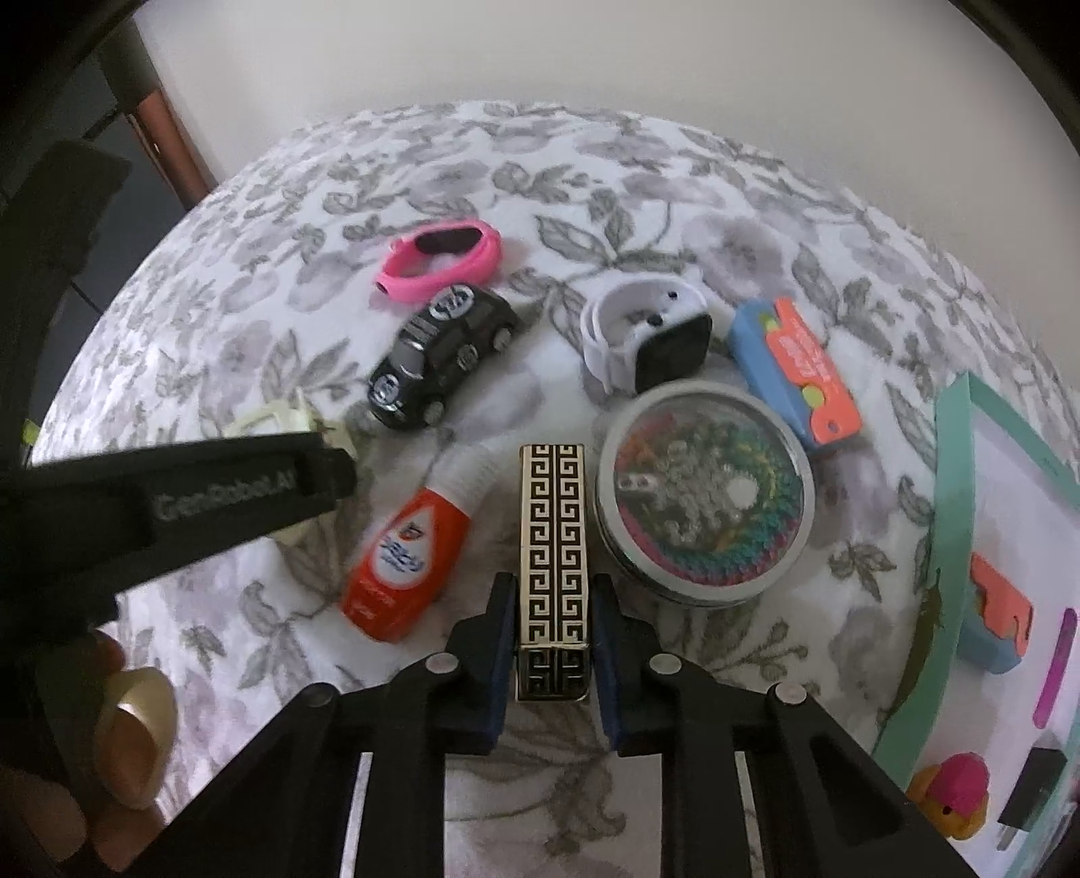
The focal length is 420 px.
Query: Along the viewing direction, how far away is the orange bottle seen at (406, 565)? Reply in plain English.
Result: 12.4 cm, roughly.
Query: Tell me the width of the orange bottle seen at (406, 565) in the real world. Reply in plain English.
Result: 2.5 cm
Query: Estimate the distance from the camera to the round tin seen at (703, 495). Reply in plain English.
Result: Its depth is about 11.5 cm.
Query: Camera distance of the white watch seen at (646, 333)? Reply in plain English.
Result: I'd say 13.5 cm.
